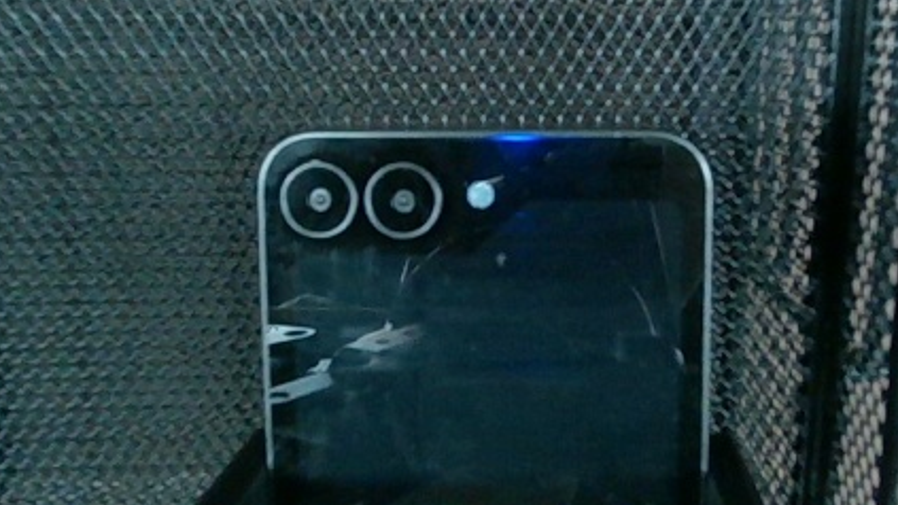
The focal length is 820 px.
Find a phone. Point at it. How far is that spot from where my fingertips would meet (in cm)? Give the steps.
Where the fingertips would meet: pixel (501, 465), depth ≈ 16.4 cm
Phone: pixel (487, 302), depth ≈ 13.5 cm
Forward = object depth − fingertip depth = 13.5 − 16.4 = -2.9 cm
Right of the fingertips ≈ 0.0 cm
Down from the fingertips ≈ -3.8 cm
Distance = √(forward² + right² + down²) = √((-2.9)² + 0.0² + (-3.8)²) = 4.8 cm
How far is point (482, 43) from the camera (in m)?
0.26
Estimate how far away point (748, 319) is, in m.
0.20
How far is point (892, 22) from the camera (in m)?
0.13
